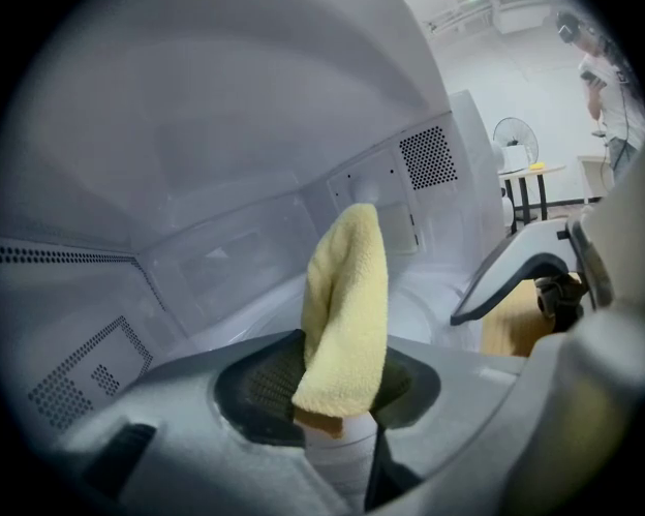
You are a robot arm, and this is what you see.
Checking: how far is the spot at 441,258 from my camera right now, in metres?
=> The depth is 0.164 m.
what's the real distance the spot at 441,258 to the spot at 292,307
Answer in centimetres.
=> Roughly 21.8 cm in a straight line.
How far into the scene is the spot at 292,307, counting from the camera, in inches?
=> Close to 9.0 in.
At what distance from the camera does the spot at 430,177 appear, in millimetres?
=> I'd estimate 134 mm.
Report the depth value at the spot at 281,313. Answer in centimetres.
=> Roughly 22.3 cm.
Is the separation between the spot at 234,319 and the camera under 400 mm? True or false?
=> true
